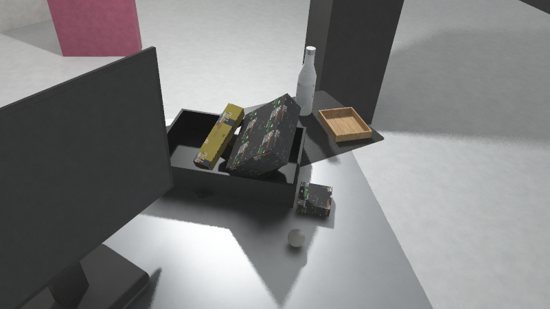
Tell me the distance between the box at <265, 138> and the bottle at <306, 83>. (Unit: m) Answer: 0.40
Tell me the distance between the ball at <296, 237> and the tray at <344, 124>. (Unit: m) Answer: 0.55
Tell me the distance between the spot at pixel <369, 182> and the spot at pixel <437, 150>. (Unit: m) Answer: 0.62
